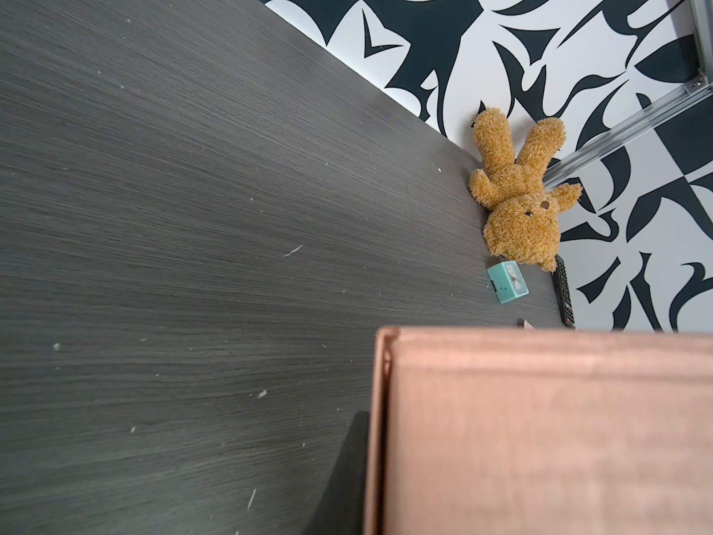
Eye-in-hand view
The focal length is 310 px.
depth from camera for the spot at (154, 229)
I need it in metres. Reply in plain English.
0.229 metres.
From where this photo was taken, how far away is the spot at (280, 163), in metres? Reply in plain English.
The depth is 0.320 metres.
What distance is the spot at (387, 331) from the camera at, in metres? Reply in plain English.
Around 0.067 metres.
Let me know whether the spot at (174, 275) is farther from the camera than 0.3 metres. Yes or no?
no
